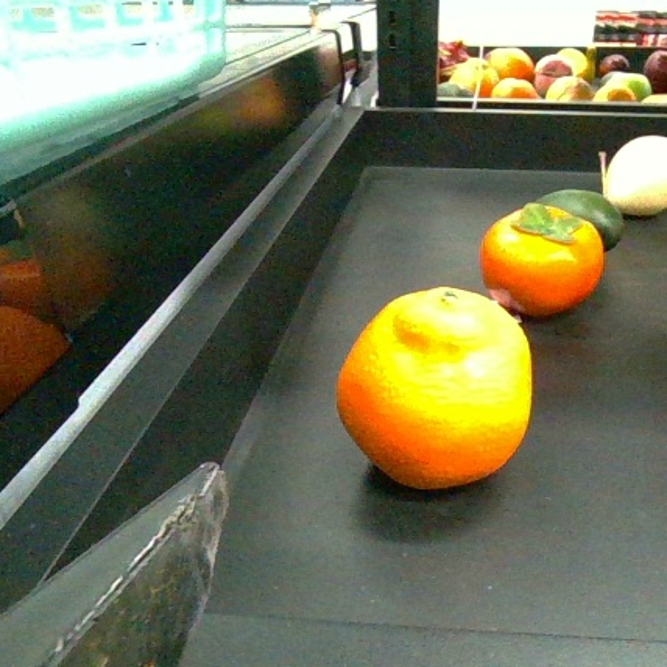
Q1. Test item: indicate whether the teal basket at (28, 63) is located left or right of the gripper.
(A) left
(B) right
A1. A

Q2. How far does the arm still need to advance before the fingertips are even with the teal basket at (28, 63)?
(A) 19.4 cm
(B) 9.3 cm
A2. A

Q3. Need the vertical delta between the gripper's pointing axis and the teal basket at (28, 63) in gripper coordinates.
(A) 4.9 cm down
(B) 4.9 cm up
A3. B

